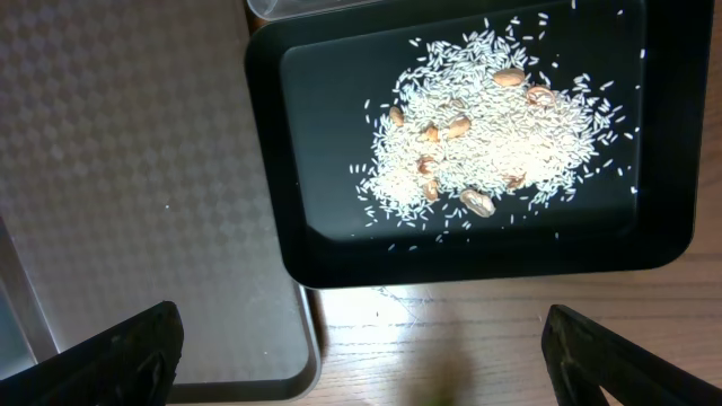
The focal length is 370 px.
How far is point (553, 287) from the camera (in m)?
0.29
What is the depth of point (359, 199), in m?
0.29
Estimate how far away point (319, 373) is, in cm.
33.0
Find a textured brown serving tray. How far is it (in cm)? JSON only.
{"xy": [137, 147], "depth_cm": 30.6}
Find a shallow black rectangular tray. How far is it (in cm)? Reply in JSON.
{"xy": [310, 230], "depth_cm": 30.5}
